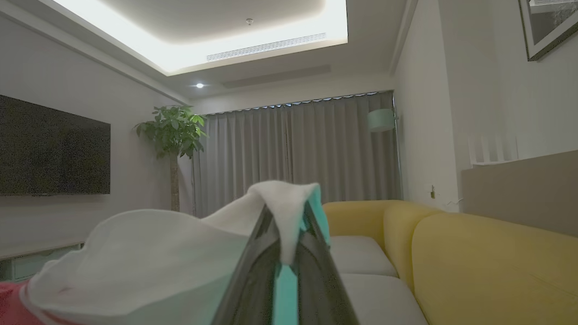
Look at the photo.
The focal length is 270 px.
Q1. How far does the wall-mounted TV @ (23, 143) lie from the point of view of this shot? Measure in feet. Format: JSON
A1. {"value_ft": 6.2}

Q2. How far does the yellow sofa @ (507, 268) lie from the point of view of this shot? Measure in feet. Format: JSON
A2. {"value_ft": 1.7}

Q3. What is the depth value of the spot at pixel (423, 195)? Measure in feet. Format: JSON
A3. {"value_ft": 7.5}

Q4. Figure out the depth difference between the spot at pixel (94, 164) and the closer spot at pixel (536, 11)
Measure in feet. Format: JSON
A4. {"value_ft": 4.3}

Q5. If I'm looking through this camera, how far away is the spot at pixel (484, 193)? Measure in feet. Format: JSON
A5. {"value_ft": 4.0}

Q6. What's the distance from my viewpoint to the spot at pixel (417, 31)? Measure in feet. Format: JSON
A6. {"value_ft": 7.2}

